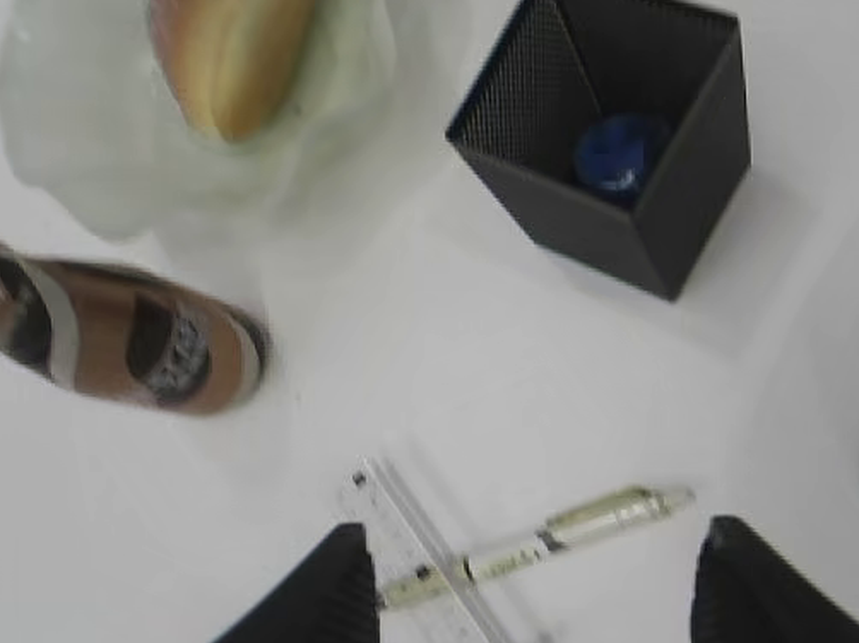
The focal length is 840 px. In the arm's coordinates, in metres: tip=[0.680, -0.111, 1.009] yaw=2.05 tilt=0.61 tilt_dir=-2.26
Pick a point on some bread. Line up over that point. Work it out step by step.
Bread: at (236, 50)
Spot straight below the gripper: (663, 498)
Error right in the picture ≈ -0.187 m
Error up in the picture ≈ 0.202 m
Picture right, in the arm's axes = (cos(yaw), sin(yaw)) = (cos(2.05), sin(2.05)) = (-0.461, 0.887)
Picture up, in the arm's axes = (-sin(yaw), cos(yaw)) = (-0.887, -0.461)
Move = error right × picture right + error up × picture up = -0.187 × (-0.461, 0.887) + 0.202 × (-0.887, -0.461) = (-0.093, -0.259) m
New position = tip + move = (0.680, -0.111) + (-0.093, -0.259) = (0.587, -0.370) m
Distance to move = √((-0.093)² + (-0.259)²) = 0.275 m
Already lined up (within 0.02 m)? 0.275 ≥ 0.02, so no
